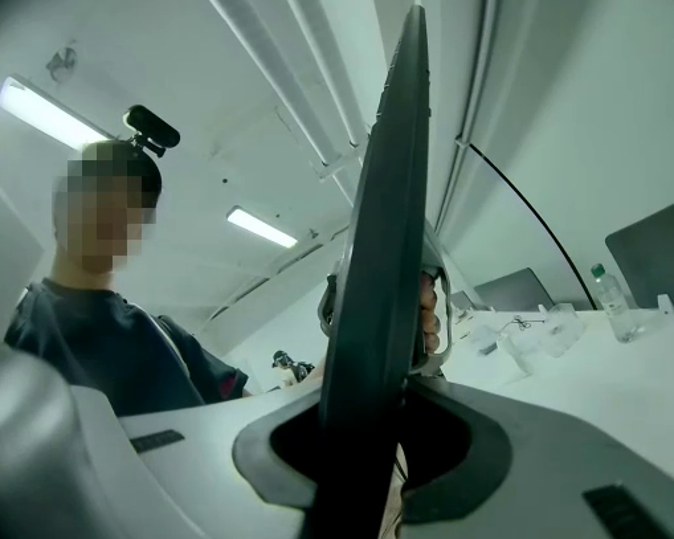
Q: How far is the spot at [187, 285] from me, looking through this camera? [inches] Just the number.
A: 123.0
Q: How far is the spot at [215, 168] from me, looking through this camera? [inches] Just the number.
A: 71.8
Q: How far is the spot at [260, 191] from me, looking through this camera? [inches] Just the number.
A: 91.7
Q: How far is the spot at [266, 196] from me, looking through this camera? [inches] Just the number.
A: 96.4
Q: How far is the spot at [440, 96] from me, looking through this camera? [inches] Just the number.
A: 24.3
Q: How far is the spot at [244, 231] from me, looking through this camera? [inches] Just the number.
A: 108.8
